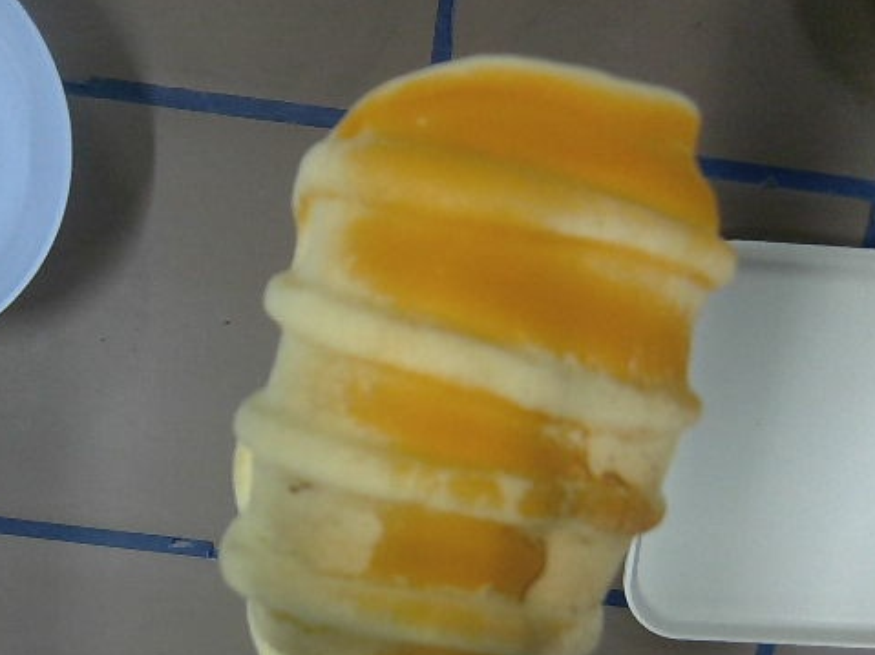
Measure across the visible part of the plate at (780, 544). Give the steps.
Physical size: about 22.7 cm
Edges: (769, 243), (769, 641)
Size in pixels = 641 - 243 = 398 px
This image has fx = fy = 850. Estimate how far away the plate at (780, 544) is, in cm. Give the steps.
Distance = focal length * physical size / size in pixels = 850 * 22.7 / 398 = 48.5 cm
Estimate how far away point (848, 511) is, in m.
0.476
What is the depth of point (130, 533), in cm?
48.0
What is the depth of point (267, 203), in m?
0.441
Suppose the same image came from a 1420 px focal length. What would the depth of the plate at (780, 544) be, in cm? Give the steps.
Distance = focal length * physical size / size in pixels = 1420 * 22.7 / 398 = 81.0 cm
